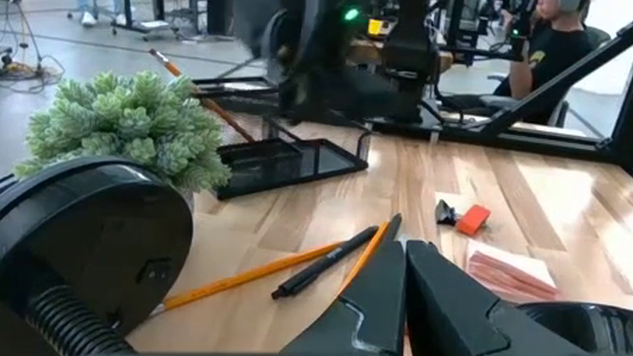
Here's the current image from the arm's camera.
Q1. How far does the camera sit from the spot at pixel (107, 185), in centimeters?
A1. ~23.4 centimeters.

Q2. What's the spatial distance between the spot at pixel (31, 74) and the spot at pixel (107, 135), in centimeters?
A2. ~407.0 centimeters.

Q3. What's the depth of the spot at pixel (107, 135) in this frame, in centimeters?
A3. ~32.6 centimeters.

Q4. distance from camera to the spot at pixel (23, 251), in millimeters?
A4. ~213 millimeters.

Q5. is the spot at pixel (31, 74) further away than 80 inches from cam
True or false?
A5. True.

